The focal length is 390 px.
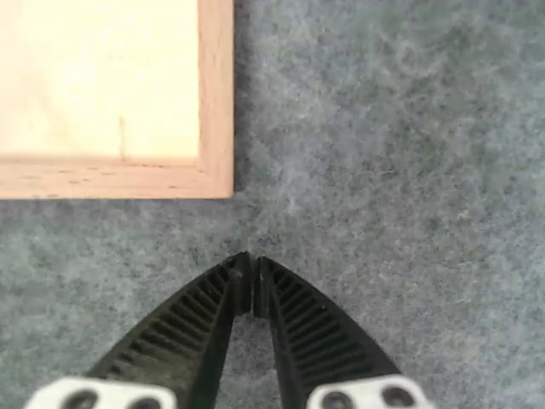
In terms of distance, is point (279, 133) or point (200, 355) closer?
point (200, 355)

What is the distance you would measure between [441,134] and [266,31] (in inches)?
2.50

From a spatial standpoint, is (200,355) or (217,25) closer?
(200,355)

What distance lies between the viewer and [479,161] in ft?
0.419

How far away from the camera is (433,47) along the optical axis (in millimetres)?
121

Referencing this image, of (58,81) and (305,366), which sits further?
(58,81)

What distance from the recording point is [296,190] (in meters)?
0.120

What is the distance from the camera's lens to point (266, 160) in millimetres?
117

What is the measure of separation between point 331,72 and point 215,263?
2.67 inches

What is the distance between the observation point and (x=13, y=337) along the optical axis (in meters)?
0.113

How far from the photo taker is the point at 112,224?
11.3cm

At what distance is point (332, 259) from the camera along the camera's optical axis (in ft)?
0.409

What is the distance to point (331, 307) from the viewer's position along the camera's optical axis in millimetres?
98

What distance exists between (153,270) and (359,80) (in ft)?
0.279

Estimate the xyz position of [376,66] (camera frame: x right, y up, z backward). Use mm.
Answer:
(33, 41, -119)

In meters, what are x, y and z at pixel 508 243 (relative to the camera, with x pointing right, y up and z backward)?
(0.083, -0.015, -0.133)

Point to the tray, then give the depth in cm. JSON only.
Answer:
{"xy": [215, 175], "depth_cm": 11.2}

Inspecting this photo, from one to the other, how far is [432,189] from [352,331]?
6.0 centimetres
